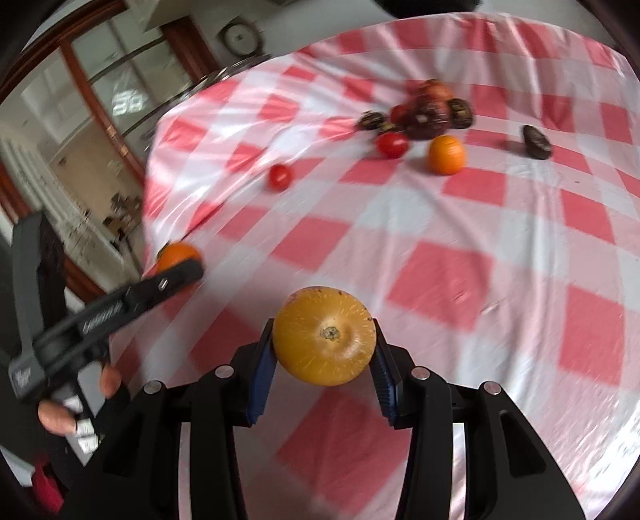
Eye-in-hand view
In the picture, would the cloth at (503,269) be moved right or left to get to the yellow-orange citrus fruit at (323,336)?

left

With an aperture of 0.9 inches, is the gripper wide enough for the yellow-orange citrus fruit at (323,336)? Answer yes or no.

no

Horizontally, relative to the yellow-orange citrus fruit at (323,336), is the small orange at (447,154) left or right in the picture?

right

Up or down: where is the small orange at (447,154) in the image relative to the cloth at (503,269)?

up

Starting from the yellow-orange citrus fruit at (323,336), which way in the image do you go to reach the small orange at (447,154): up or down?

up

